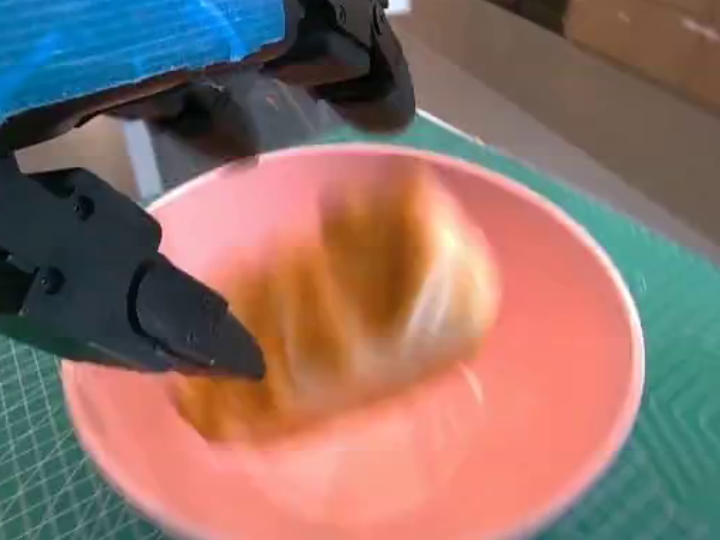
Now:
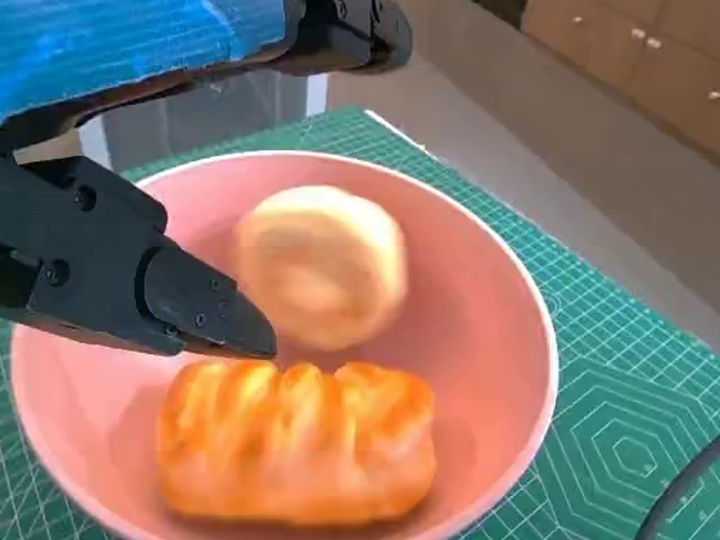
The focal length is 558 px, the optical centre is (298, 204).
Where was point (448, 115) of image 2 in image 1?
[496, 126]
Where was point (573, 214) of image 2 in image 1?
[638, 217]
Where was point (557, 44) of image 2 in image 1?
[604, 46]
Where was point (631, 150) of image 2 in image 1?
[695, 147]
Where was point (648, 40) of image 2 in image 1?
[702, 32]
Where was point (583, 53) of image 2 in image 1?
[632, 52]
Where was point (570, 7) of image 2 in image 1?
[614, 7]
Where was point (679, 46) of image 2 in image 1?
out of view
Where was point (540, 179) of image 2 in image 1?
[599, 183]
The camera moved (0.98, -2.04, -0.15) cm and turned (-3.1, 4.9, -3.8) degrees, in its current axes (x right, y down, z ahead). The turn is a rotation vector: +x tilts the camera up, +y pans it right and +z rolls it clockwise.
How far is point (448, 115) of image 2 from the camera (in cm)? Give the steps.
Same point in image 1: (496, 126)
Lens distortion: small
With the camera's turn undone = (496, 126) rotated by (3.1, -4.9, 3.8) degrees = (451, 109)
Shift in y = 109 - 115 = -6 px, too small to triangulate
Depth by eye ≈ 193.7 cm
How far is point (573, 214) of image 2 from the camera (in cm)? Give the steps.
Same point in image 1: (638, 217)
Lens distortion: small
With the camera's turn undone = (638, 217) rotated by (3.1, -4.9, 3.8) degrees = (575, 207)
Shift in y = 207 - 214 = -7 px, too small to triangulate
Depth by eye ≈ 153.8 cm
